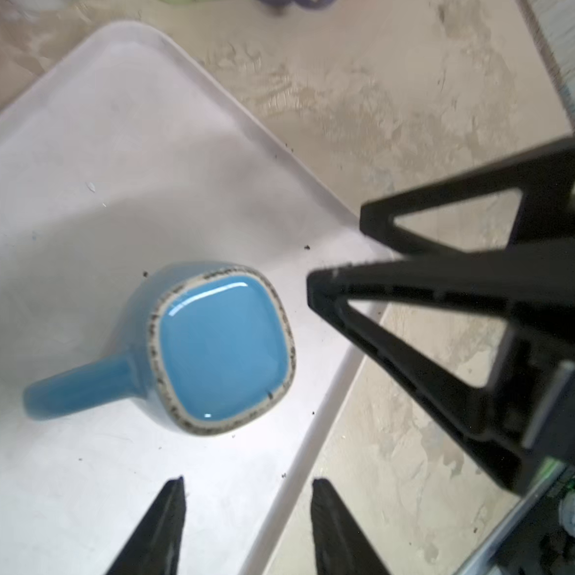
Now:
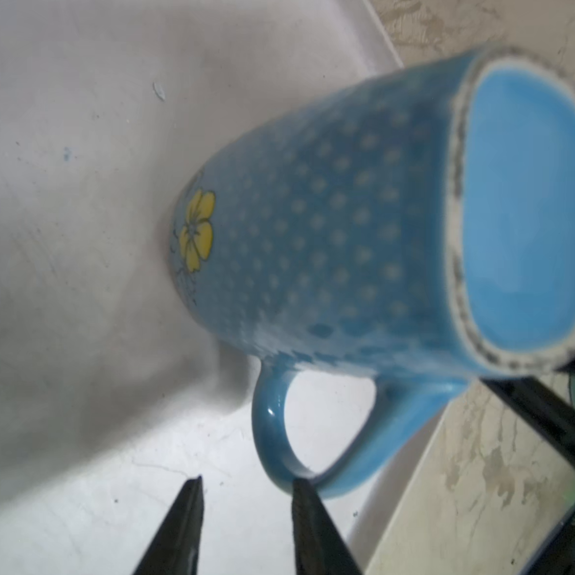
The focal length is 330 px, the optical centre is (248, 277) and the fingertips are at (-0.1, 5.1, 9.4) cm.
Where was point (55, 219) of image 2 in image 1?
[29, 276]
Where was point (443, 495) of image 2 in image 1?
[378, 463]
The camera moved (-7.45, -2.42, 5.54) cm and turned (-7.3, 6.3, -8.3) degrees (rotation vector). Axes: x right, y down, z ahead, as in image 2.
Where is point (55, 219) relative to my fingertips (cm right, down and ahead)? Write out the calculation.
Same point in image 1: (29, 276)
Lens distortion: small
Without the rotation = (29, 276) rotated by (7.3, -6.3, 8.3) degrees = (-26, 194)
Disparity in x = -26 - 55 = -81 px
Pixels from centre = -26 - 248 = -274 px
Depth = (focal length · move right - pixels from centre · move ahead) / disparity = (330 · (-7.45) - (-274) · 5.54) / (-81) = (-2458.5 - (-1517.96)) / (-81) = -940.54 / (-81) = 11.6 cm
Right of the camera = (x - centre x) · depth / focal length = (55 - 248) · 11.6 / 330 = -6.8 cm
Down from the camera = (y - centre y) · depth / focal length = (219 - 277) · 11.6 / 330 = -2.0 cm
From the fingertips = (right, down, depth) - fingertips = (-6.8, -2.0, 11.6) - (-0.1, 5.1, 9.4) = (-6.7, -7.1, 2.2) cm
Is that point where the fingertips would close? no
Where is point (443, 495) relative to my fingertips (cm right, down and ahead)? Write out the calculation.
Same point in image 1: (378, 463)
Lens distortion: small
Without the rotation = (378, 463) rotated by (7.3, -6.3, 8.3) degrees = (309, 419)
Disparity in x = 309 - 443 = -134 px
Pixels from centre = 309 - 248 = 61 px
Depth = (focal length · move right - pixels from centre · move ahead) / disparity = (330 · (-7.45) - 61 · 5.54) / (-134) = (-2458.5 - 337.94) / (-134) = -2796.44 / (-134) = 20.9 cm
Right of the camera ≈ 12.4 cm
Down from the camera ≈ 13.0 cm
From the fingertips = (right, down, depth) - fingertips = (12.4, 13.0, 20.9) - (-0.1, 5.1, 9.4) = (12.5, 7.9, 11.5) cm
Is that point where the fingertips would close? no
